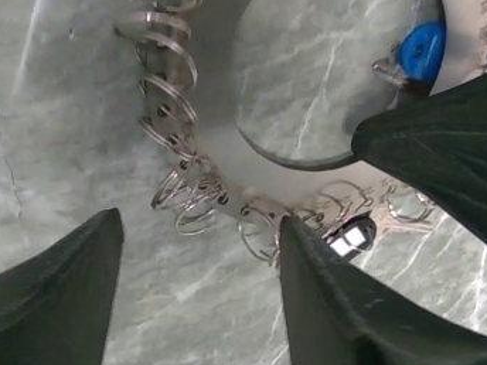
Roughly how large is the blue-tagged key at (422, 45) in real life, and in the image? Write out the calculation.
Actual size ≈ 2.2 cm
Edge pixels: (414, 79), (428, 23)
Apparent size = sqrt((428 - 414)^2 + (79 - 23)^2) = 58 px
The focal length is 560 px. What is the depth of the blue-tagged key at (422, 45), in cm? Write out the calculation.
Distance from the camera = focal length * actual size / apparent size = 560 * 2.2 / 58 = 21.2 cm
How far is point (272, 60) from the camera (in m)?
0.193
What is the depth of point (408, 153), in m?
0.190
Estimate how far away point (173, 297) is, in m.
0.228
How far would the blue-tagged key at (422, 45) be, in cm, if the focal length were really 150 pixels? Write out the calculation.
Distance from the camera = focal length * actual size / apparent size = 150 * 2.2 / 58 = 5.7 cm
